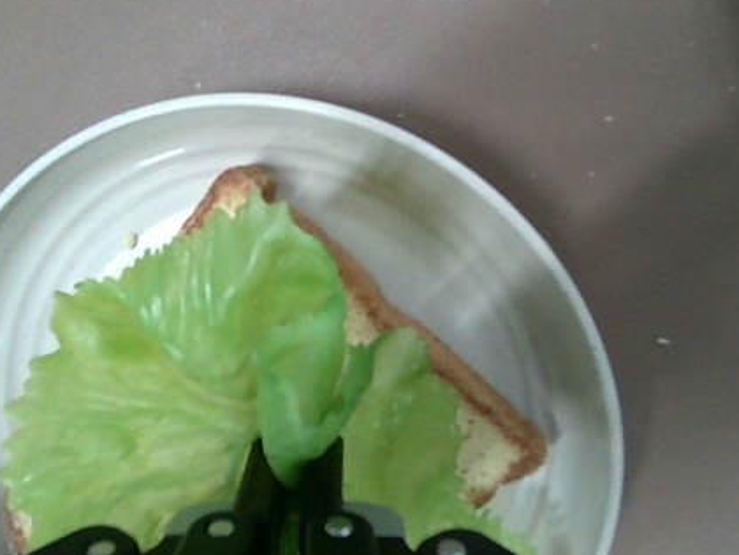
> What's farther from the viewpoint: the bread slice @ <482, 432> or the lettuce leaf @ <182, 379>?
bread slice
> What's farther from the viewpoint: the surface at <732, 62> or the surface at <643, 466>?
surface at <643, 466>
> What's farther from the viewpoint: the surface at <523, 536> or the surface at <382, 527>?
surface at <523, 536>
